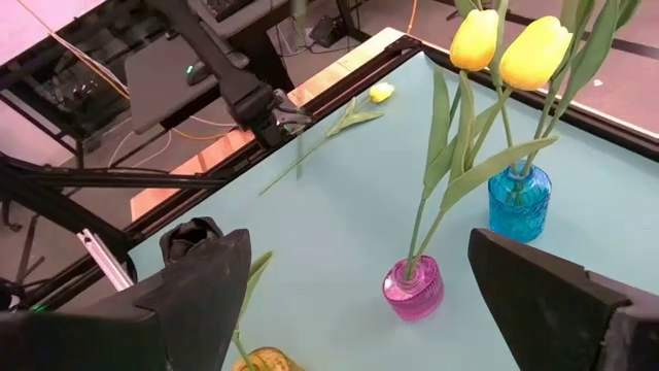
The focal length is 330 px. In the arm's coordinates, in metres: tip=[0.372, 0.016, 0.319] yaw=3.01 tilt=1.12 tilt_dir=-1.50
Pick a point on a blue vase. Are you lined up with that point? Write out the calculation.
Blue vase: at (520, 192)
Spot straight below the gripper: below the picture
Error right in the picture ≈ 0.109 m
Error up in the picture ≈ 0.178 m
Picture right, in the arm's axes = (cos(yaw), sin(yaw)) = (cos(3.01), sin(3.01)) = (-0.991, 0.131)
Picture up, in the arm's axes = (-sin(yaw), cos(yaw)) = (-0.131, -0.991)
Move = error right × picture right + error up × picture up = 0.109 × (-0.991, 0.131) + 0.178 × (-0.131, -0.991) = (-0.131, -0.162) m
Goal = tip + move = (0.372, 0.016) + (-0.131, -0.162) = (0.241, -0.146) m
Distance to move = √((-0.131)² + (-0.162)²) = 0.208 m
Lined up (within 0.02 m)? 0.208 ≥ 0.02, so no
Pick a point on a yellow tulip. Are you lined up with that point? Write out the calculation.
Yellow tulip: at (531, 58)
Spot straight below the gripper: below the picture
Error right in the picture ≈ 0.104 m
Error up in the picture ≈ 0.149 m
Picture right, in the arm's axes = (cos(yaw), sin(yaw)) = (cos(3.01), sin(3.01)) = (-0.991, 0.131)
Picture up, in the arm's axes = (-sin(yaw), cos(yaw)) = (-0.131, -0.991)
Move = error right × picture right + error up × picture up = 0.104 × (-0.991, 0.131) + 0.149 × (-0.131, -0.991) = (-0.123, -0.134) m
Goal = tip + move = (0.372, 0.016) + (-0.123, -0.134) = (0.249, -0.118) m
Distance to move = √((-0.123)² + (-0.134)²) = 0.182 m
Lined up (within 0.02 m)? 0.182 ≥ 0.02, so no
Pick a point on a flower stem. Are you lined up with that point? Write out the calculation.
Flower stem: at (422, 204)
Spot straight below the gripper: below the picture
Error right in the picture ≈ 0.009 m
Error up in the picture ≈ 0.136 m
Picture right, in the arm's axes = (cos(yaw), sin(yaw)) = (cos(3.01), sin(3.01)) = (-0.991, 0.131)
Picture up, in the arm's axes = (-sin(yaw), cos(yaw)) = (-0.131, -0.991)
Move = error right × picture right + error up × picture up = 0.009 × (-0.991, 0.131) + 0.136 × (-0.131, -0.991) = (-0.027, -0.134) m
Goal = tip + move = (0.372, 0.016) + (-0.027, -0.134) = (0.345, -0.118) m
Distance to move = √((-0.027)² + (-0.134)²) = 0.137 m
Lined up (within 0.02 m)? 0.137 ≥ 0.02, so no
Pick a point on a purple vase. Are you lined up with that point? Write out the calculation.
Purple vase: at (415, 295)
Spot straight below the gripper: below the picture
Error right in the picture ≈ -0.024 m
Error up in the picture ≈ 0.090 m
Picture right, in the arm's axes = (cos(yaw), sin(yaw)) = (cos(3.01), sin(3.01)) = (-0.991, 0.131)
Picture up, in the arm's axes = (-sin(yaw), cos(yaw)) = (-0.131, -0.991)
Move = error right × picture right + error up × picture up = -0.024 × (-0.991, 0.131) + 0.090 × (-0.131, -0.991) = (0.012, -0.092) m
Goal = tip + move = (0.372, 0.016) + (0.012, -0.092) = (0.384, -0.076) m
Distance to move = √(0.012² + (-0.092)²) = 0.093 m
Lined up (within 0.02 m)? 0.093 ≥ 0.02, so no
